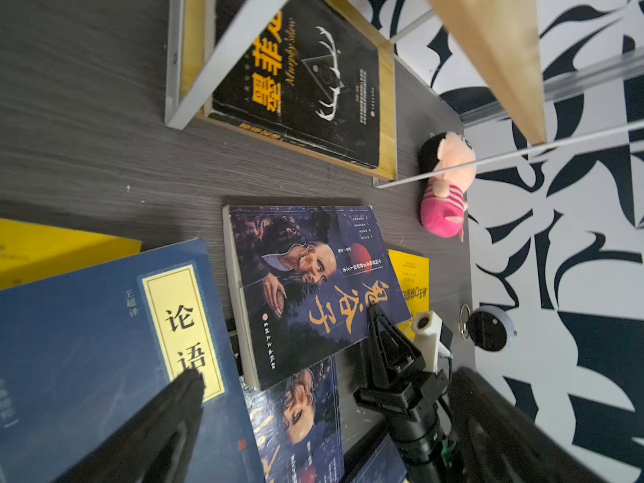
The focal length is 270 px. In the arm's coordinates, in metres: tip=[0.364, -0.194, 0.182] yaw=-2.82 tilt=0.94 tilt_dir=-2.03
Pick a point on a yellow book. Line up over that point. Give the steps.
Yellow book: pixel (410, 265)
Where the gripper would land: (189, 331)
Error right in the picture ≈ 0.350 m
Error up in the picture ≈ 0.048 m
Picture right, in the arm's axes = (cos(yaw), sin(yaw)) = (cos(-2.82), sin(-2.82)) = (-0.949, -0.316)
Picture up, in the arm's axes = (-sin(yaw), cos(yaw)) = (0.316, -0.949)
Move = error right * picture right + error up * picture up = 0.350 * (-0.949, -0.316) + 0.048 * (0.316, -0.949) = (-0.317, -0.156) m
Goal = tip + move = (0.364, -0.194) + (-0.317, -0.156) = (0.047, -0.350) m
Length of the move = sqrt((-0.317)^2 + (-0.156)^2) = 0.353 m
Lined up before moving (within 0.02 m)? 0.353 >= 0.02, so no
